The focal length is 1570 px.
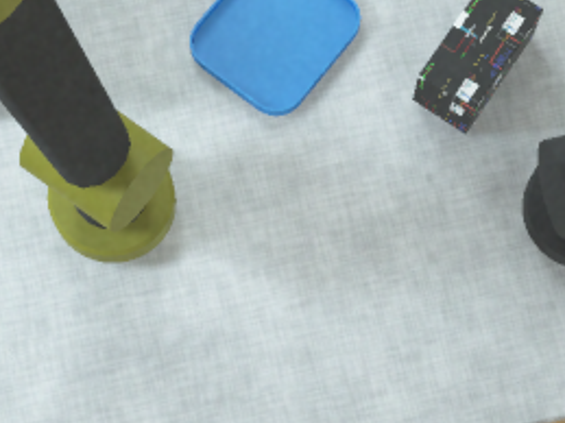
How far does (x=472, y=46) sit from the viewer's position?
59.77 inches

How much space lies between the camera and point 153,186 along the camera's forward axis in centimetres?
142.8

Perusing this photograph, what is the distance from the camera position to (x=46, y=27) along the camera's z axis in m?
1.02

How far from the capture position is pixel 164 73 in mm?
1587

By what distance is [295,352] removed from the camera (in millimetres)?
1511

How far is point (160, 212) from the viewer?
151.2 cm
